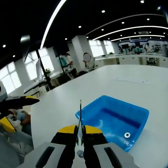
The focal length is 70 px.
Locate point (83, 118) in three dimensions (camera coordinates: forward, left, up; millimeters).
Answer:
(203, 2, -101)

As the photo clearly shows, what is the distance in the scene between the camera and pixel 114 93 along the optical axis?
1.081 ft

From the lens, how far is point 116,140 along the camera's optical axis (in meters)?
0.123

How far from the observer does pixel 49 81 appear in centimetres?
84.9

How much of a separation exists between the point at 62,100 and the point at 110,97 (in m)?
0.282

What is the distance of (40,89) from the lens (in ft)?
1.806

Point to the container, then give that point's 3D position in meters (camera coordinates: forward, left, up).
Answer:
(115,119), at (0.192, -0.097, -0.104)

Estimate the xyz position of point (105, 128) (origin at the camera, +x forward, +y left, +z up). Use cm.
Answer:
(16.9, -6.1, -12.1)

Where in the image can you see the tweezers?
[80, 115]

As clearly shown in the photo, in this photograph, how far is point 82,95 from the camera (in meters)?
0.405

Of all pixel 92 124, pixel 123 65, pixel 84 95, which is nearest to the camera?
pixel 92 124

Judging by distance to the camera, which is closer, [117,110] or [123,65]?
[117,110]

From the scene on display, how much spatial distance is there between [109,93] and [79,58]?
4.170 metres

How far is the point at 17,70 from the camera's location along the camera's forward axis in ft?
9.268

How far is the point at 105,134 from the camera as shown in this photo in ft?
0.502

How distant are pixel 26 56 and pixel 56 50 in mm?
1177

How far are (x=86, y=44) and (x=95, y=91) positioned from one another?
4.184m

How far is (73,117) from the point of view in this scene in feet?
0.836

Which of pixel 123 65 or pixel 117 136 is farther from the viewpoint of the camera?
pixel 123 65
